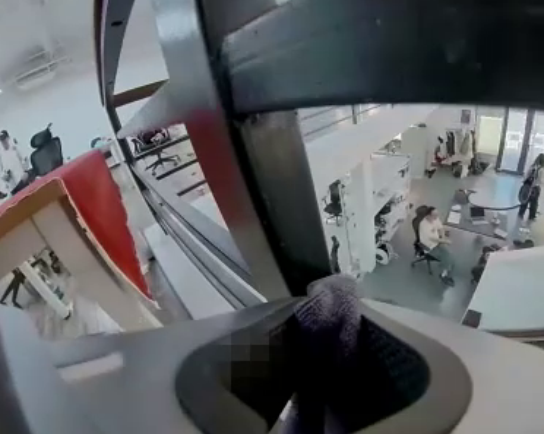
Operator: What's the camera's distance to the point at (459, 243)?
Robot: Looks like 323.4 cm.
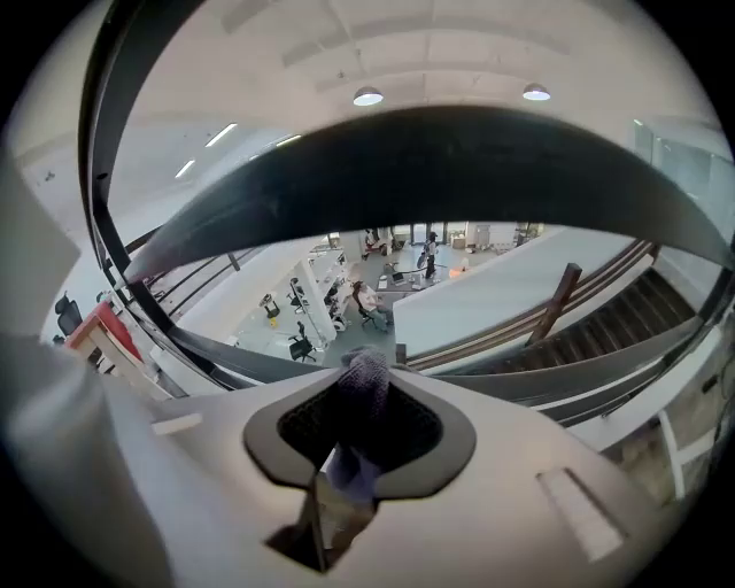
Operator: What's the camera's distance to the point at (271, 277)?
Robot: Looks like 218.8 cm.
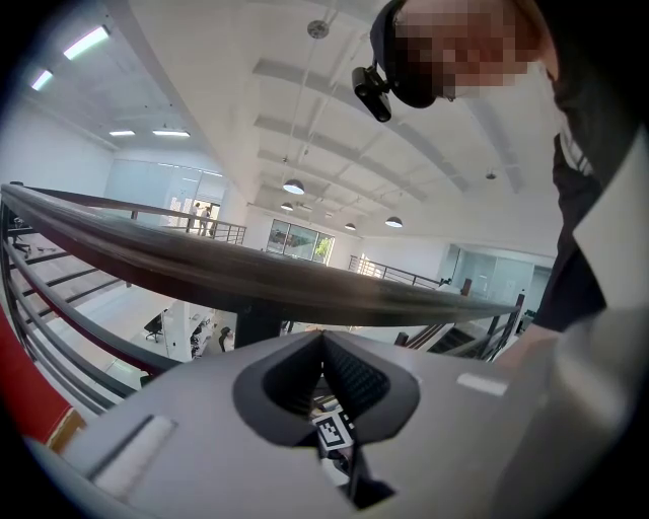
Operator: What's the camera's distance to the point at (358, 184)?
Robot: Looks like 481.0 cm.
